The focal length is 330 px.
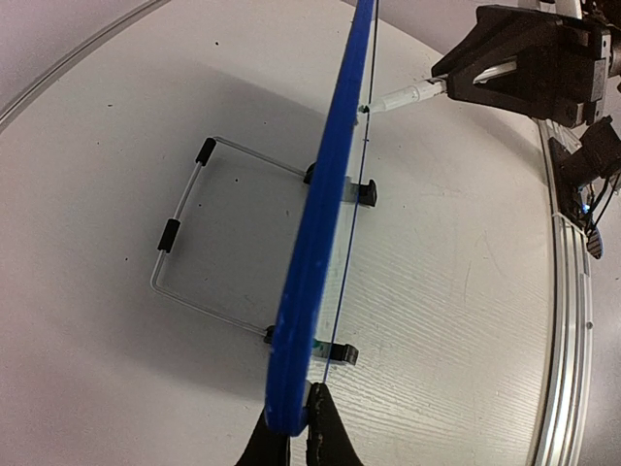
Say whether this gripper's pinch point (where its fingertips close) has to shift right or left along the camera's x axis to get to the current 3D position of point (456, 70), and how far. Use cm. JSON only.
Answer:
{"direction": "right", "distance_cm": 8.3}

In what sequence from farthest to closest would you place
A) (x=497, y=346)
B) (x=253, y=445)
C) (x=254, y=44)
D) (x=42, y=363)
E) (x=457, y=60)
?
(x=254, y=44)
(x=497, y=346)
(x=42, y=363)
(x=457, y=60)
(x=253, y=445)

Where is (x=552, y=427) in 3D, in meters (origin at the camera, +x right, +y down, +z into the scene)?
(0.301, 0.241, 0.265)

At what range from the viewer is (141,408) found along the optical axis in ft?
0.650

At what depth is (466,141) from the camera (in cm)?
43.5

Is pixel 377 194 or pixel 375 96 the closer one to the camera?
pixel 377 194

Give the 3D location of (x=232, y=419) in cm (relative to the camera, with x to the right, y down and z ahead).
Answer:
(-5.2, 14.3, 21.3)

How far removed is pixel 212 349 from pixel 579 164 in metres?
0.641

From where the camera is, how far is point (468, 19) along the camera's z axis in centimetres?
48.7

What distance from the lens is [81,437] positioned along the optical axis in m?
0.172

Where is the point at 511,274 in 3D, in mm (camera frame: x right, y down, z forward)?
(260, 58, 350)

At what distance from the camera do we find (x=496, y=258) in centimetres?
35.3

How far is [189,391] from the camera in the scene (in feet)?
0.703

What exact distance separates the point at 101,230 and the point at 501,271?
0.425m

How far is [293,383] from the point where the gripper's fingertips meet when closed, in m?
0.052

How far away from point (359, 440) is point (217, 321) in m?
0.151

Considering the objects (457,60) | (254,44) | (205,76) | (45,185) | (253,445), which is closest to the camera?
(253,445)

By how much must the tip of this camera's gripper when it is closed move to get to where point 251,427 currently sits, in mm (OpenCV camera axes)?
(-38, 98, 120)

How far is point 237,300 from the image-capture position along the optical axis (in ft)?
0.836

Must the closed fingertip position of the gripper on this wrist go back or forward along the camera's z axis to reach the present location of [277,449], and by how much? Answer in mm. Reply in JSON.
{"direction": "back", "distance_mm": 33}

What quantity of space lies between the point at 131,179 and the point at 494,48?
29.7 centimetres

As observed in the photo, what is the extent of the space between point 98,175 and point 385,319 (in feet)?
0.969

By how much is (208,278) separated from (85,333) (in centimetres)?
11.1

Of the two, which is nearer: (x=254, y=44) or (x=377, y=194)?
(x=377, y=194)

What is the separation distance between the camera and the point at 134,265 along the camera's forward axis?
24.2 centimetres

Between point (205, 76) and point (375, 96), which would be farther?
point (375, 96)

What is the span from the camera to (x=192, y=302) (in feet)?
0.800
